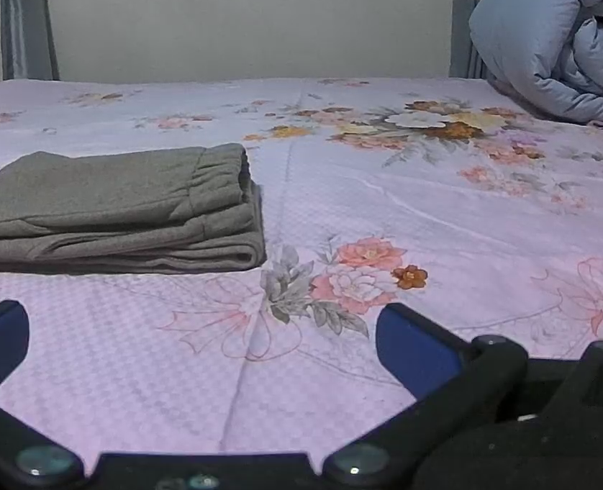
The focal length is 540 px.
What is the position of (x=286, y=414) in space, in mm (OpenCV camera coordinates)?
(-6, 96, 295)

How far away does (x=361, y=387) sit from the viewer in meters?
0.318

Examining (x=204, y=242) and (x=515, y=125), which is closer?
(x=204, y=242)

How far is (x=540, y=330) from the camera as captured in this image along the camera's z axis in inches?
14.16

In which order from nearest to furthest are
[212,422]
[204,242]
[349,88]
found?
1. [212,422]
2. [204,242]
3. [349,88]

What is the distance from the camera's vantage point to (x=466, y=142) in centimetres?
80.8

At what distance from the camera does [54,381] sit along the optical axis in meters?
0.300

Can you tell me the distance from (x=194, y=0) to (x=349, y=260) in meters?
1.675

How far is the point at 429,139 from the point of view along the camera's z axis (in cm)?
81.7

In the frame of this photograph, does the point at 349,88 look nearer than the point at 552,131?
No

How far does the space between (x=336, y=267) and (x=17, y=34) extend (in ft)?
5.949

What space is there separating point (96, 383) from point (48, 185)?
281 mm

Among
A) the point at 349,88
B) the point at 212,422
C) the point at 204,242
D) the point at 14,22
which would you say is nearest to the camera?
the point at 212,422

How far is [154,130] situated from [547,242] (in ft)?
2.191

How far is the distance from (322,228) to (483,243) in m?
0.158

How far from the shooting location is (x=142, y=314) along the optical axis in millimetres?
383

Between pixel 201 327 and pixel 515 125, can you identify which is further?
pixel 515 125

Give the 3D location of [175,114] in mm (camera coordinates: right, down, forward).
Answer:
(-241, -253, 999)

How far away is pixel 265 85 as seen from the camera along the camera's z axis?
4.326 feet

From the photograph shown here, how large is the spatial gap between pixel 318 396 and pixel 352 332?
70 mm

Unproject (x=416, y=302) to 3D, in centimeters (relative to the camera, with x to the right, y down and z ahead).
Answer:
(8.8, 4.4, 40.1)

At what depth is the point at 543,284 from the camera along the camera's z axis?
417mm

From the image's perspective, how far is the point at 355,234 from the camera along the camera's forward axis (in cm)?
50.4
